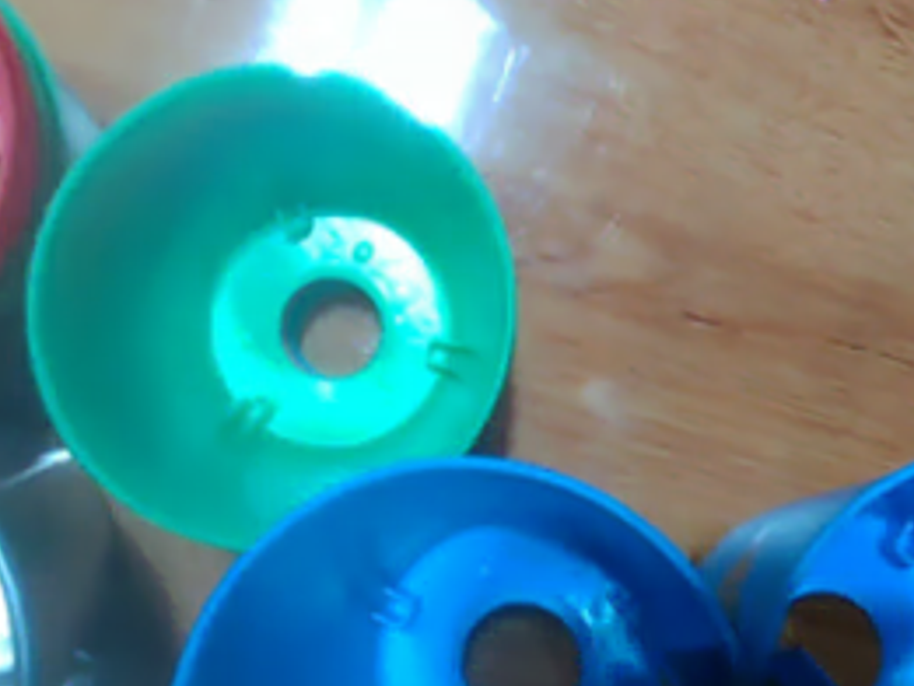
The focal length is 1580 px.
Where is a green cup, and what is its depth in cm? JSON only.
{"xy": [267, 208], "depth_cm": 33.4}
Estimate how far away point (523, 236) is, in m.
0.375
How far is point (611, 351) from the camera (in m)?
0.376
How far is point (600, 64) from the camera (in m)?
0.375
